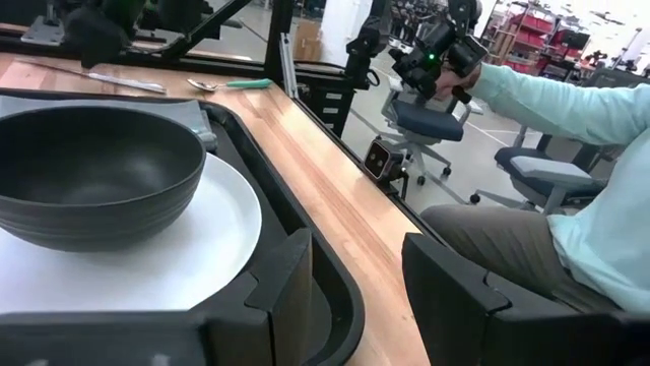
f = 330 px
**Not the pixel distance, the real one: how far is pixel (34, 204) from the light teal sleeve at pixel (569, 102)?
1. 1939 mm
2. 725 mm
3. 1185 mm**
2

**how far is it pixel (367, 165) to pixel (445, 109)
1. 1951 mm
2. 3966 mm**
1

**How far from pixel (24, 56) is pixel (369, 351)?
1. 348 mm
2. 174 mm
3. 698 mm**
3

**camera to pixel (544, 50) distance pls
1. 1749 mm
2. 376 mm
3. 811 mm
4. 3774 mm**
4

